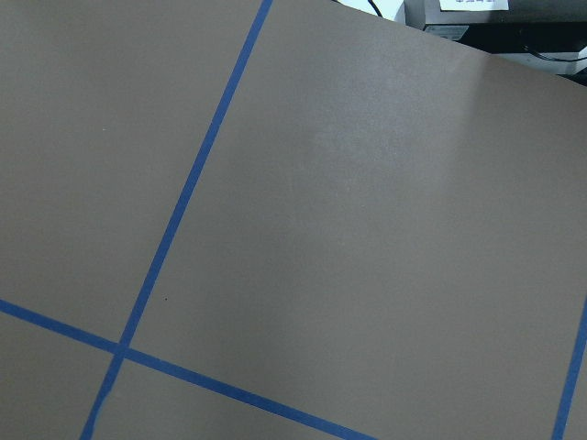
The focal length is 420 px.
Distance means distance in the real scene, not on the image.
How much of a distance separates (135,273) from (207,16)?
27.4cm

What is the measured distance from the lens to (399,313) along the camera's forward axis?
0.40m

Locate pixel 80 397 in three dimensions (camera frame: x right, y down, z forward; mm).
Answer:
(-194, 163, 384)

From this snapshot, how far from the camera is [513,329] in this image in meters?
0.40

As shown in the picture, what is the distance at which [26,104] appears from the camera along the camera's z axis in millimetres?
423

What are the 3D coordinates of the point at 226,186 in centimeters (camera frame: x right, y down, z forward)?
(-6.6, -3.1, 41.5)

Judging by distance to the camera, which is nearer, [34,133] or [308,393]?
[308,393]

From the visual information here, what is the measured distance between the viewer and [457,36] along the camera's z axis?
499 mm

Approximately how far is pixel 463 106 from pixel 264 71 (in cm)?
20.7

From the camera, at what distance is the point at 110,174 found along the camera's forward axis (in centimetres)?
41.5

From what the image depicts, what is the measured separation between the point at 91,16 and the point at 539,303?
535mm

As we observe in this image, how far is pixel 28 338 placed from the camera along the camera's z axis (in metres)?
0.39

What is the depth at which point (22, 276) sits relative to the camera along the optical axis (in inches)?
15.71

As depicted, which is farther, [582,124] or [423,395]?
[582,124]

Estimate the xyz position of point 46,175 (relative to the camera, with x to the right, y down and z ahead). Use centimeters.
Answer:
(-24.2, -4.2, 41.3)

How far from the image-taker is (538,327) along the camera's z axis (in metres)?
0.40

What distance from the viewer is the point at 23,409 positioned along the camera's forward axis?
38.2 cm

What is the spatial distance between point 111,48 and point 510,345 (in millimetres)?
492

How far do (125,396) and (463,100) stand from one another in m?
0.44

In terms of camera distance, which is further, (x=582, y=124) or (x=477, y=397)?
(x=582, y=124)

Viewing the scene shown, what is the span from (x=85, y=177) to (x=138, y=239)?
3.22 inches
